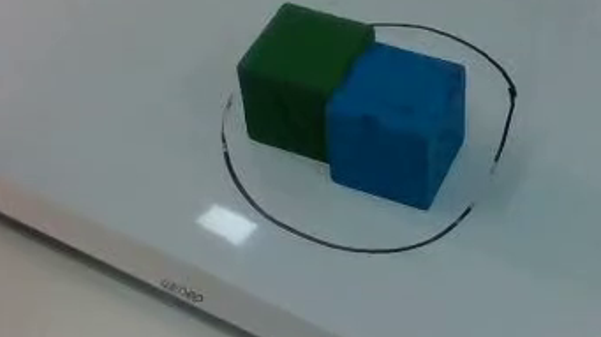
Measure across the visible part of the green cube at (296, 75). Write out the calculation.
Real span ≈ 6.7 cm
Endpoints: (269, 144), (322, 13)
Span in the image = √((322 - 269)² + (144 - 13)²) = 141 px
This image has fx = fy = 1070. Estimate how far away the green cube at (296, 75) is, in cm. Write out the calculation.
Depth = focal length · real span / span in the image = 1070 · 6.7 / 141 = 50.8 cm
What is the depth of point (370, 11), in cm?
59.6
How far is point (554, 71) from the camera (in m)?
0.561
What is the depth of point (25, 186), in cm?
51.5
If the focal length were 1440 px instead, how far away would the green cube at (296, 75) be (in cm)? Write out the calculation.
Depth = focal length · real span / span in the image = 1440 · 6.7 / 141 = 68.4 cm
